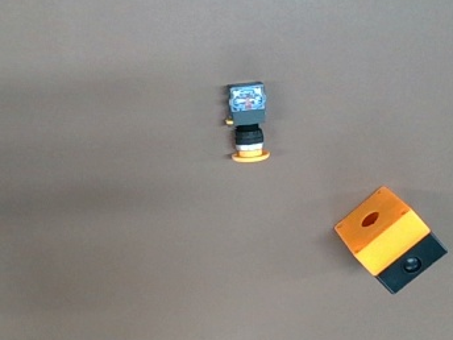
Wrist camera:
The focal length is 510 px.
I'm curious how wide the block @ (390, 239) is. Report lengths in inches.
3.7
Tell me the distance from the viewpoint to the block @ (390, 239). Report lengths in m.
0.497
